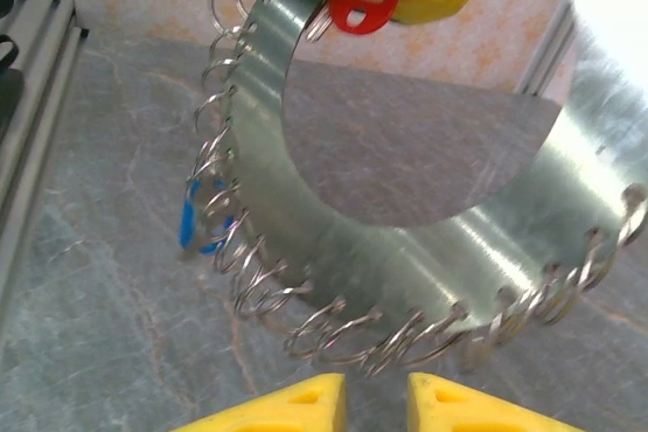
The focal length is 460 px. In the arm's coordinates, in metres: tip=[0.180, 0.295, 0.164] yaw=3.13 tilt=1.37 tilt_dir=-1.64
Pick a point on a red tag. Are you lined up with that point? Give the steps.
Red tag: pixel (362, 2)
Spot straight below the gripper: below the image
Error right in the image ≈ -0.019 m
Error up in the image ≈ 0.103 m
Image right, in the arm's axes = (cos(yaw), sin(yaw)) = (cos(3.13), sin(3.13)) = (-1.000, 0.012)
Image up, in the arm's axes = (-sin(yaw), cos(yaw)) = (-0.012, -1.000)
Move = error right × image right + error up × image up = -0.019 × (-1.000, 0.012) + 0.103 × (-0.012, -1.000) = (0.018, -0.103) m
Target = tip + move = (0.180, 0.295) + (0.018, -0.103) = (0.198, 0.192) m
Length of the move = √(0.018² + (-0.103)²) = 0.105 m
Lined up (within 0.02 m)? 0.105 ≥ 0.02, so no
